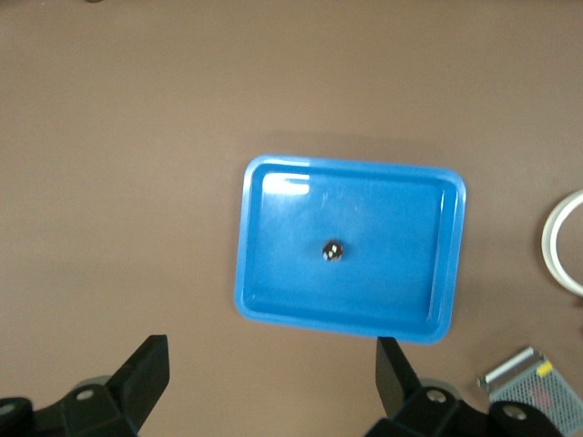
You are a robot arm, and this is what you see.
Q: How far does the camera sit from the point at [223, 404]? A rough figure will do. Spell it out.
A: six hundred ten millimetres
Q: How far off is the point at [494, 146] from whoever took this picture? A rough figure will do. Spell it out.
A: five hundred thirty-one millimetres
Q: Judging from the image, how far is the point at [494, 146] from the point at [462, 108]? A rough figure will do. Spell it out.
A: seventy-four millimetres
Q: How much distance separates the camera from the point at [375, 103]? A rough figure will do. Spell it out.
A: five hundred forty-nine millimetres
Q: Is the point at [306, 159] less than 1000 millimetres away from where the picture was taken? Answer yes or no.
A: yes
